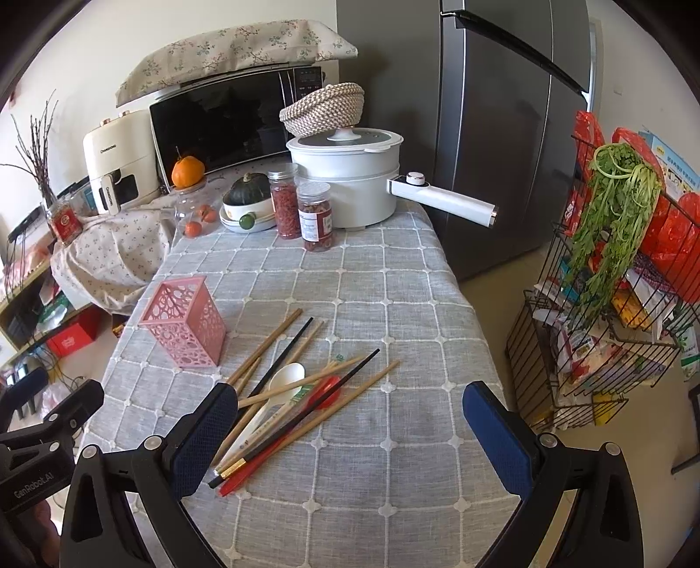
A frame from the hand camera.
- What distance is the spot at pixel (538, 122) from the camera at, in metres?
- Approximately 0.507 metres
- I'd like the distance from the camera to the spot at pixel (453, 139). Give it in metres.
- Approximately 0.475 metres
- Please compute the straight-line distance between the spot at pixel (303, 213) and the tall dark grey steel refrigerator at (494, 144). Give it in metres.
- Approximately 0.501 metres
